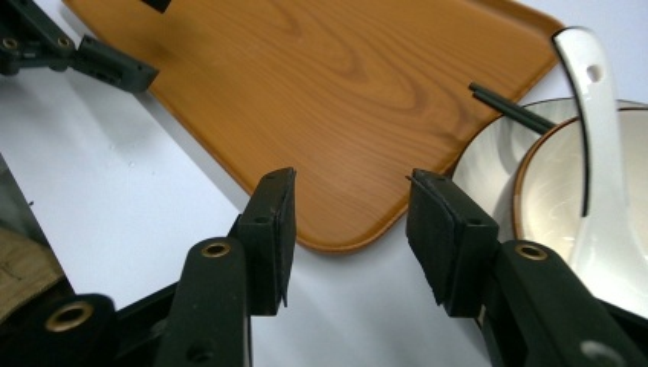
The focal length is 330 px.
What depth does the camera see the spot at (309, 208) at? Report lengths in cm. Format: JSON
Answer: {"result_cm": 18.6}
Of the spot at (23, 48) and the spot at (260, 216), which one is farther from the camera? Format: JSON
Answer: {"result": "spot at (23, 48)"}
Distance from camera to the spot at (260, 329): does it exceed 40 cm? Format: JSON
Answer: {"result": false}
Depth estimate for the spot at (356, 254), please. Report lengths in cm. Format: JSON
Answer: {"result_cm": 17.3}
